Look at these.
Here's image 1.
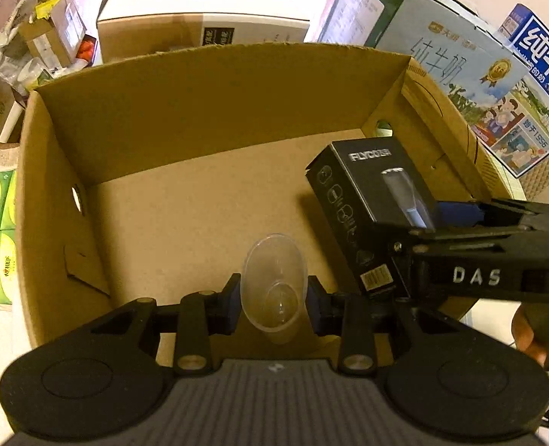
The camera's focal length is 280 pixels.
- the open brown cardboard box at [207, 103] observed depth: 204 mm
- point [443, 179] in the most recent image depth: 252 mm
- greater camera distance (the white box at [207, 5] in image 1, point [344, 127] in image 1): Point [344, 127] in image 1
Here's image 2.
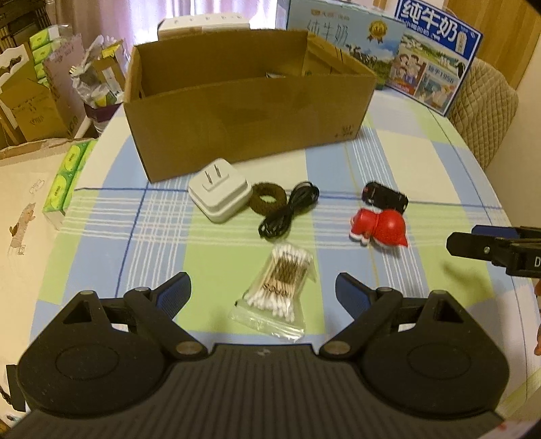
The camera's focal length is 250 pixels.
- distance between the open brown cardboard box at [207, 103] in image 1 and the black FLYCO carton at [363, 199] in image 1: 138 mm
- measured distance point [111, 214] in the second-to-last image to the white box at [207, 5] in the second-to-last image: 198 mm
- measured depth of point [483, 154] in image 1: 199 mm
